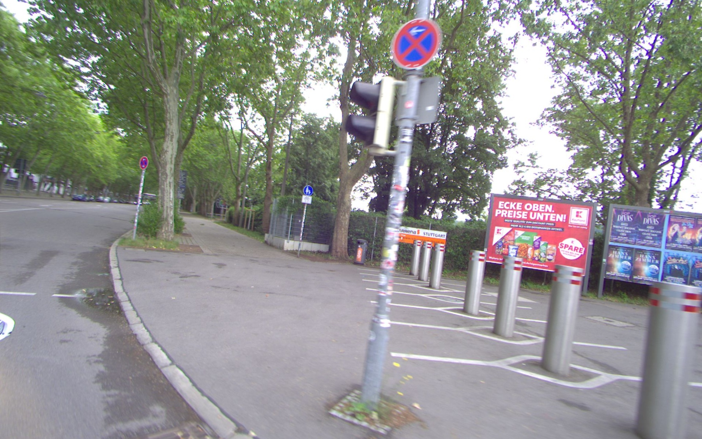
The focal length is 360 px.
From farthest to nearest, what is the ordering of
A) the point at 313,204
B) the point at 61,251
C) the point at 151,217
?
the point at 313,204 > the point at 151,217 > the point at 61,251

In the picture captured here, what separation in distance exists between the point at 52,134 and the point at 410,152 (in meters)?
60.8

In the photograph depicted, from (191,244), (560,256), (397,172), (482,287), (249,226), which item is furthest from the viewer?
(249,226)

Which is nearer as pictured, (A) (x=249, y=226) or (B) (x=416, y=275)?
(B) (x=416, y=275)

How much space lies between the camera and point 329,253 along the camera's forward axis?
61.1 feet

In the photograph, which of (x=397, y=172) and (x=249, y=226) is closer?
(x=397, y=172)

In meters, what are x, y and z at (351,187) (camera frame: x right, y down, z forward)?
(-0.06, -1.84, 16.32)

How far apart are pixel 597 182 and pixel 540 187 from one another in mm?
4771

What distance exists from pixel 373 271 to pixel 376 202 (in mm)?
21967

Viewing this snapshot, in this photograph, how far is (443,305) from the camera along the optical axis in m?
7.99

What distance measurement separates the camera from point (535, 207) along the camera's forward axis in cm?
1432

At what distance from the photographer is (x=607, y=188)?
3085 centimetres

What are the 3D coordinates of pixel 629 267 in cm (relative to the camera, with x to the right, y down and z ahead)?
(1029, 137, 1344)

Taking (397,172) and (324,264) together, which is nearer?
(397,172)

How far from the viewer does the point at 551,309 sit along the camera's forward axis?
9.26 m

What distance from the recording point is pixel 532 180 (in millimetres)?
36652

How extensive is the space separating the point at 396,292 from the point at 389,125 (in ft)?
21.2

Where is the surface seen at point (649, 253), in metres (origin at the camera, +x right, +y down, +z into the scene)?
(10.96, 0.87, 13.32)

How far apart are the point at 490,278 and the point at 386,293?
789cm

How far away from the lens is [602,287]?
13.6 m

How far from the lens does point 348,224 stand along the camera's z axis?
16547mm

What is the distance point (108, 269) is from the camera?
7.82m

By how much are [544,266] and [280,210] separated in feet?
41.1
